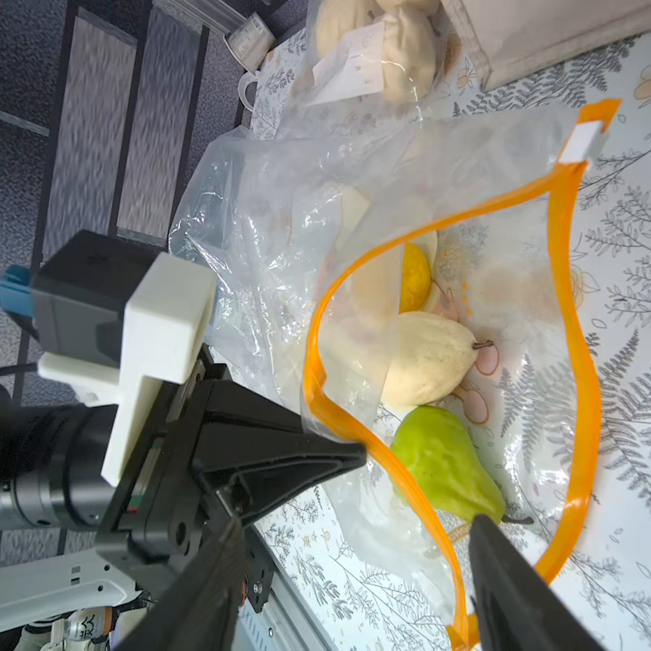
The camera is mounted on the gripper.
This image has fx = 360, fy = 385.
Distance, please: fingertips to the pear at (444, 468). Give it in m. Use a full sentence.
Right now, the pear at (444, 468) is 0.177 metres from the gripper tips.
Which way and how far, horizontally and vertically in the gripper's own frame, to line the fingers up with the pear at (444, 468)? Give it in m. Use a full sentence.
To center the pear at (444, 468) on the tool axis, the gripper moves 0.064 metres to the right and 0.108 metres down.
